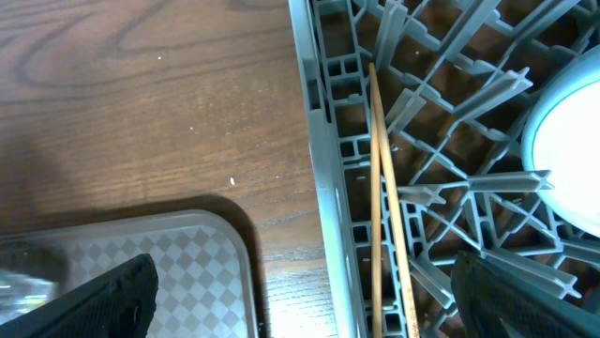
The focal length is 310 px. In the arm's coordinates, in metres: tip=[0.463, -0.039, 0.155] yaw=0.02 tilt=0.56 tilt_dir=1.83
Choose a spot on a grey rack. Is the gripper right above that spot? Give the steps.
Grey rack: at (457, 202)
Going straight down, the gripper lands at: (326, 232)
Error right in the picture ≈ 0.100 m
Error up in the picture ≈ 0.025 m
Picture right, in the arm's axes = (cos(yaw), sin(yaw)) = (cos(0.02), sin(0.02)) = (1.000, 0.020)
Picture up, in the arm's axes = (-sin(yaw), cos(yaw)) = (-0.020, 1.000)
Move = error right × picture right + error up × picture up = 0.100 × (1.000, 0.020) + 0.025 × (-0.020, 1.000) = (0.100, 0.027) m
New position = tip + move = (0.463, -0.039) + (0.100, 0.027) = (0.563, -0.012) m
Distance to move = √(0.100² + 0.027²) = 0.104 m
Lined up (within 0.02 m)? 0.104 ≥ 0.02, so no
